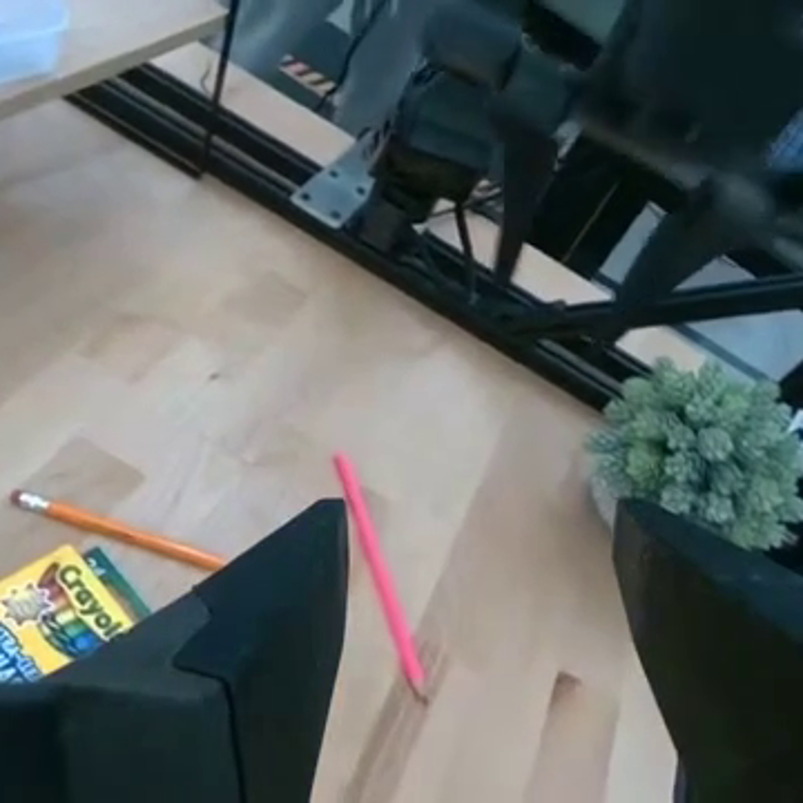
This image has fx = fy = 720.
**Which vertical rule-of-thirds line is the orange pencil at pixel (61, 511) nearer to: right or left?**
left

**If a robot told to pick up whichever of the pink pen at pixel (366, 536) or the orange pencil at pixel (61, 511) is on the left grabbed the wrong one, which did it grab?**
the pink pen

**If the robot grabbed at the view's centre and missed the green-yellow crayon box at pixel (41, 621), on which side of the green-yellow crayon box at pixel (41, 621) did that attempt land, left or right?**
right

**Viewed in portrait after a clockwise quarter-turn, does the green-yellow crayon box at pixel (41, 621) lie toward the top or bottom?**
top

